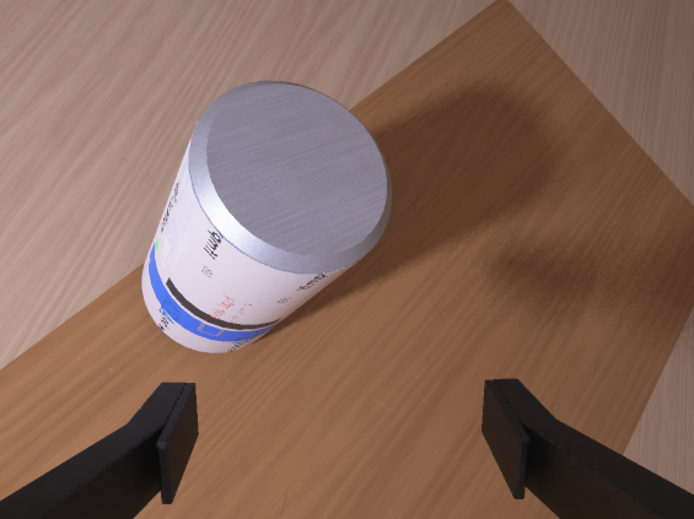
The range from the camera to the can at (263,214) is 0.166 m.
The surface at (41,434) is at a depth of 0.231 m.
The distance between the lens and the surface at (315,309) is 0.299 m.
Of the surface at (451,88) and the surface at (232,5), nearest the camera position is the surface at (232,5).
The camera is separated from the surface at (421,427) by 0.302 m.
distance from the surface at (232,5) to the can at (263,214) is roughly 0.229 m
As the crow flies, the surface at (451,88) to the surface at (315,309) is 0.193 m.
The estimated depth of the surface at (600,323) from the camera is 0.381 m.
